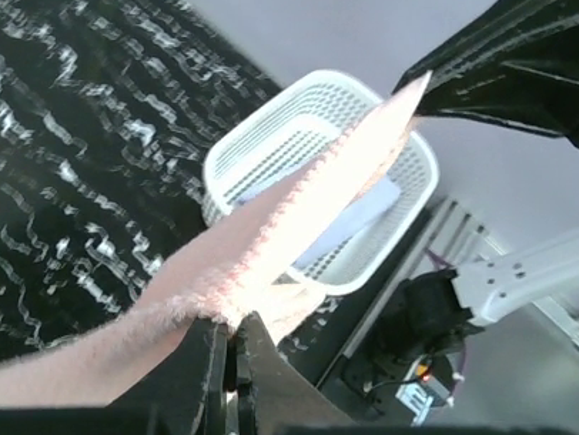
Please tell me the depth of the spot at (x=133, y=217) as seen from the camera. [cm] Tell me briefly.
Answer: Measured from the camera, the spot at (x=133, y=217) is 66.0cm away.
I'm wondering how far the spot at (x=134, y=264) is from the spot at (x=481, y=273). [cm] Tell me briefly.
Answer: Straight-line distance, the spot at (x=481, y=273) to the spot at (x=134, y=264): 38.3cm.
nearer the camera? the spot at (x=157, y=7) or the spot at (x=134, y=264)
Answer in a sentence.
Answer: Between the spot at (x=157, y=7) and the spot at (x=134, y=264), the lens is nearest to the spot at (x=134, y=264).
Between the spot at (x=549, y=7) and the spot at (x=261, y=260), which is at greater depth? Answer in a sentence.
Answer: Of the spot at (x=549, y=7) and the spot at (x=261, y=260), the more remote from the camera is the spot at (x=549, y=7).
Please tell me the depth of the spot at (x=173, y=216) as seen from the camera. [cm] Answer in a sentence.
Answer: Judging by eye, the spot at (x=173, y=216) is 68.8cm from the camera.
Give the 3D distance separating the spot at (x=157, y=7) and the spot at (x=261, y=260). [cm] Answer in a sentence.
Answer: The segment joining the spot at (x=157, y=7) and the spot at (x=261, y=260) has a length of 82.7cm.
